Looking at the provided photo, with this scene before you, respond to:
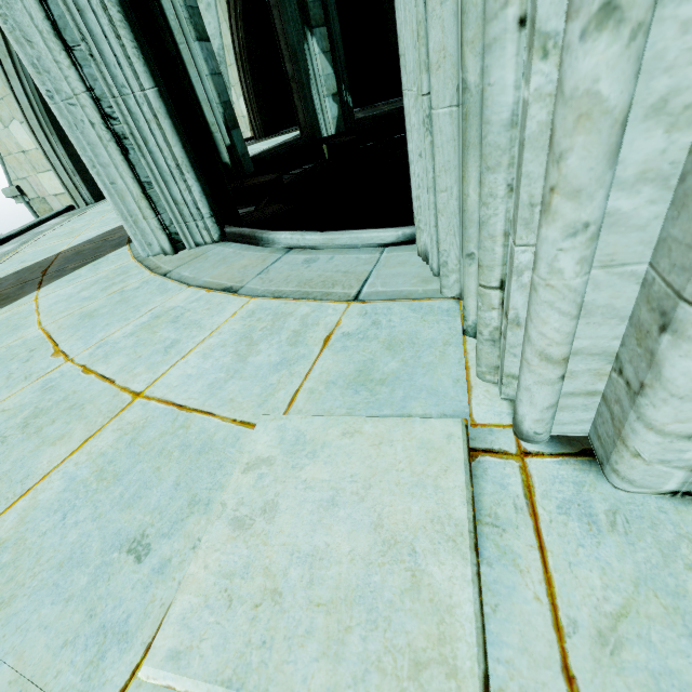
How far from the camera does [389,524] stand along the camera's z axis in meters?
0.95

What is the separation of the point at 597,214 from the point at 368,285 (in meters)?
1.52

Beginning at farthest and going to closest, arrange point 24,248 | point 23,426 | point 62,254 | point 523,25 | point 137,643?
1. point 24,248
2. point 62,254
3. point 23,426
4. point 137,643
5. point 523,25

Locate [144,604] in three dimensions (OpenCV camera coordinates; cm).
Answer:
(-58, 74, 99)

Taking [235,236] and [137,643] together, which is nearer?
[137,643]

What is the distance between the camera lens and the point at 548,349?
0.88m

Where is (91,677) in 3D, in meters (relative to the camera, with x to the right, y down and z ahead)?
(-0.65, 0.85, 0.88)

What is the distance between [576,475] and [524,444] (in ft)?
0.51

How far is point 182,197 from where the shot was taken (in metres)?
3.20

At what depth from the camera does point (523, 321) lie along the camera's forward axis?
103 cm

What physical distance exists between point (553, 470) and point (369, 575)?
0.62 metres

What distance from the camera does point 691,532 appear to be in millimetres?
854

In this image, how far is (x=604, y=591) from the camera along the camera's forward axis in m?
0.80

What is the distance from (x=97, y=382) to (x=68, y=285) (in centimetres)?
213

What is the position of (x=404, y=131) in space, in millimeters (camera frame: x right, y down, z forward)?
(1545, -5626, 9070)

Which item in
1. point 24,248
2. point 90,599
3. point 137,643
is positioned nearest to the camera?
point 137,643

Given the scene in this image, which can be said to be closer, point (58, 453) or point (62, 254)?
point (58, 453)

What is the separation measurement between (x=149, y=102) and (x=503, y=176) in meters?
3.14

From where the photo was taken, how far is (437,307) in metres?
1.81

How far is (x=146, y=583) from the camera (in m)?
1.04

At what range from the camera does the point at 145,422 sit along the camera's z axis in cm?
160

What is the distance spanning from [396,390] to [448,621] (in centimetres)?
78

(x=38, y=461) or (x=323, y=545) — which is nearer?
(x=323, y=545)
